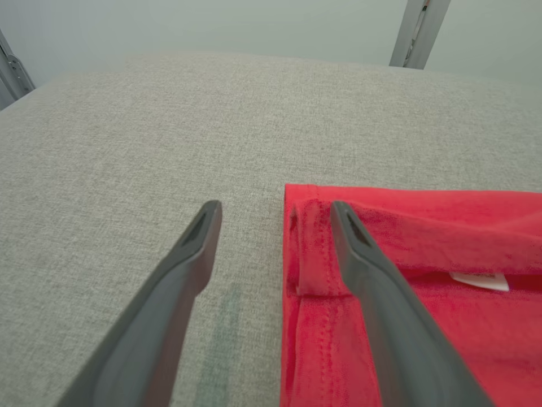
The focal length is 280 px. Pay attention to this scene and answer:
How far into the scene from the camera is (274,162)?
0.193 m

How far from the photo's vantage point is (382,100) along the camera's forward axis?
0.836 feet

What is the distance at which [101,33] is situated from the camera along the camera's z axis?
2.046ft

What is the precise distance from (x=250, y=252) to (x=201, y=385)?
0.208 ft

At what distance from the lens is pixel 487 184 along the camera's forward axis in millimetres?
180

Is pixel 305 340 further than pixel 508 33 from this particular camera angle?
No

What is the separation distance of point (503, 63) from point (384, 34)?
0.263 m

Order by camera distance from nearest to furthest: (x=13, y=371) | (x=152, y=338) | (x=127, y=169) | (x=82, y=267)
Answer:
(x=152, y=338)
(x=13, y=371)
(x=82, y=267)
(x=127, y=169)

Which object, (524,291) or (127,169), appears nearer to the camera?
(524,291)

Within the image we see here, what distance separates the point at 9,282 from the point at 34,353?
0.145 ft

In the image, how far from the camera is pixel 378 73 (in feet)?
0.997

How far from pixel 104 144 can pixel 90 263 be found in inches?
4.15

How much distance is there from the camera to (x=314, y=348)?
0.370 ft

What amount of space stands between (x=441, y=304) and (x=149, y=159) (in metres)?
0.195

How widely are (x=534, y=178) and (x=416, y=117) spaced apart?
94 mm

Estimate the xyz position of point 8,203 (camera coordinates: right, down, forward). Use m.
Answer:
(-0.170, 0.000, 0.171)

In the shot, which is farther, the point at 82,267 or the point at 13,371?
the point at 82,267

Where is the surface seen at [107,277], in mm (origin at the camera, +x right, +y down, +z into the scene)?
(-84, 38, 141)

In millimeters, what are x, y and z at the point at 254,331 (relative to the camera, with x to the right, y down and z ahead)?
(-7, 58, 126)

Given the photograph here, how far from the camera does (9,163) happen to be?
0.649 feet

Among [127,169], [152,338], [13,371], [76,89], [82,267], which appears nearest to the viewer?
[152,338]

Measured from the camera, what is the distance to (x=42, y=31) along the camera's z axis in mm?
633

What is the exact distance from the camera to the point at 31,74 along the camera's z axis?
728mm
